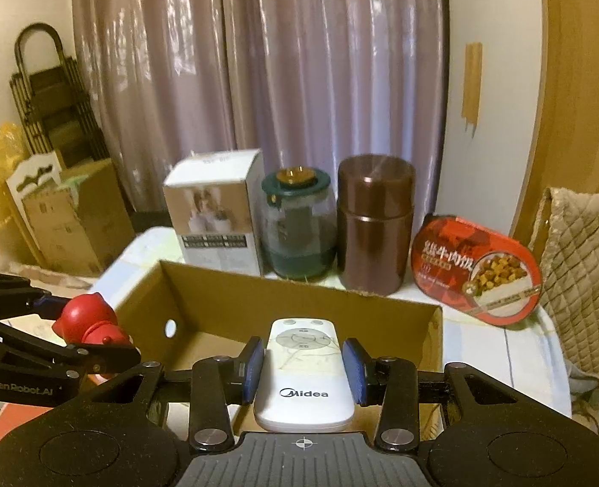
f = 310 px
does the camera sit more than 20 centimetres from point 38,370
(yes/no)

No

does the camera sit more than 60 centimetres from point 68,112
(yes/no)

Yes

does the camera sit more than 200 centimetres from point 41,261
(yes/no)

No

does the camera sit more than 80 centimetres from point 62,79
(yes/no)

Yes

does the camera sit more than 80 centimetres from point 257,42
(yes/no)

Yes

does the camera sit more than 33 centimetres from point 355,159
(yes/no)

Yes

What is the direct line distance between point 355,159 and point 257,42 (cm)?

Around 99.4 centimetres

